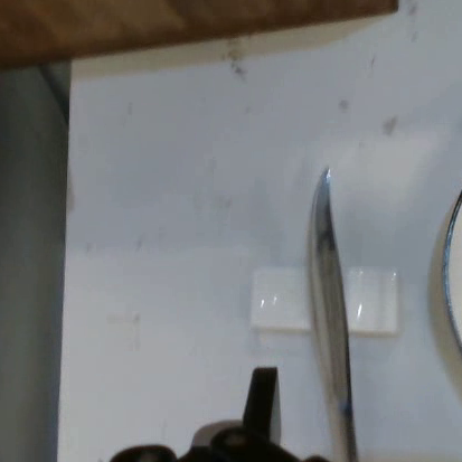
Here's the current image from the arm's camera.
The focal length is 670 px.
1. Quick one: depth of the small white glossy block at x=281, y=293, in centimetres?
33.3 centimetres
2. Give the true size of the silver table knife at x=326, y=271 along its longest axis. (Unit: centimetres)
13.3 centimetres
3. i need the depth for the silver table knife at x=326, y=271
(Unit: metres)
0.335 metres
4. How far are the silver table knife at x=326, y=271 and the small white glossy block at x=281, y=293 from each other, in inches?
1.0 inches
